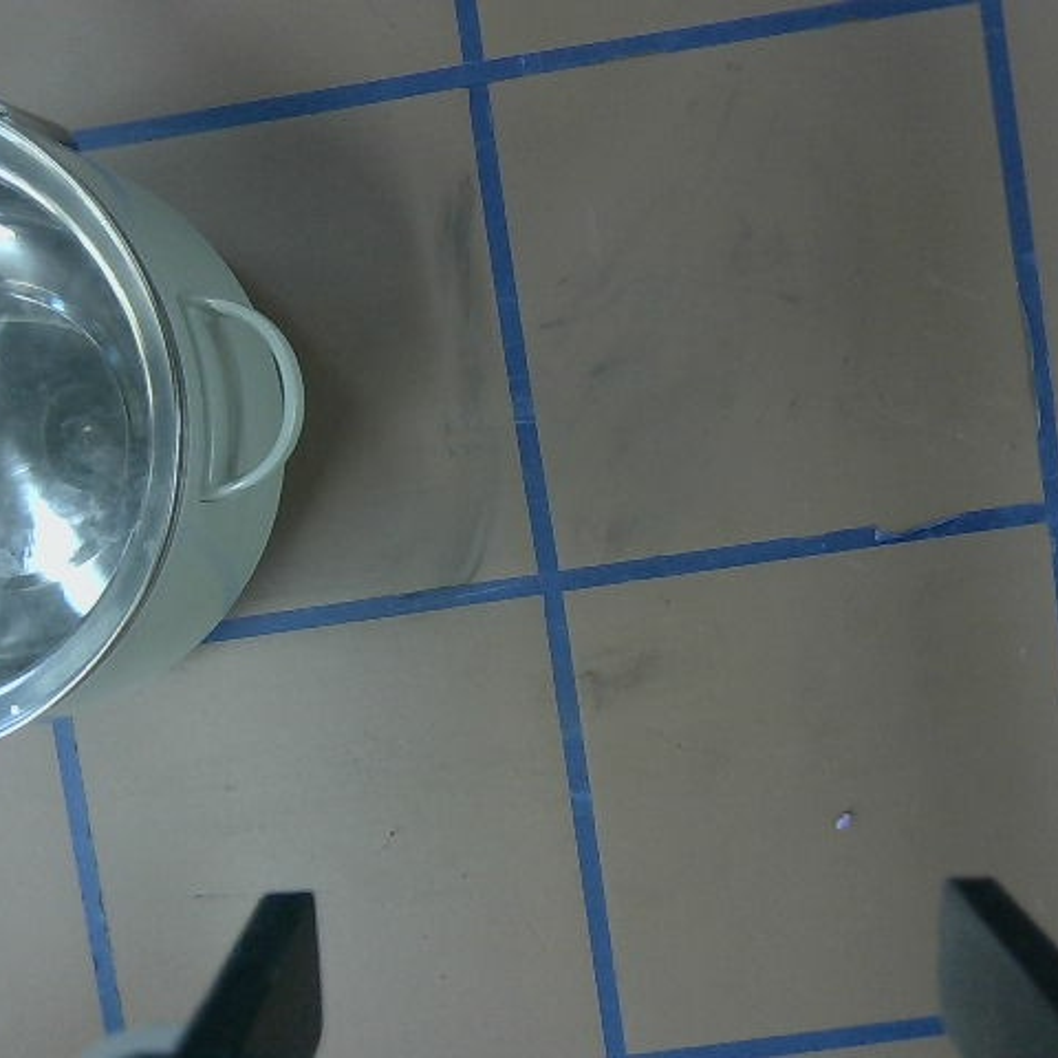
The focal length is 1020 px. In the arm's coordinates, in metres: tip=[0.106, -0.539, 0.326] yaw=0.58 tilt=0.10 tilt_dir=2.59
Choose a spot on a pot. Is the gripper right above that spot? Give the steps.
Pot: pixel (71, 402)
Going straight down, the gripper lands at: (603, 650)
Error right in the picture ≈ -0.224 m
Error up in the picture ≈ 0.114 m
Picture right, in the arm's axes = (cos(yaw), sin(yaw)) = (cos(0.58), sin(0.58)) = (0.836, 0.548)
Picture up, in the arm's axes = (-sin(yaw), cos(yaw)) = (-0.548, 0.836)
Move = error right × picture right + error up × picture up = -0.224 × (0.836, 0.548) + 0.114 × (-0.548, 0.836) = (-0.250, -0.027) m
Goal = tip + move = (0.106, -0.539) + (-0.250, -0.027) = (-0.144, -0.566) m
Distance to move = √((-0.250)² + (-0.027)²) = 0.251 m
Lined up (within 0.02 m)? 0.251 ≥ 0.02, so no
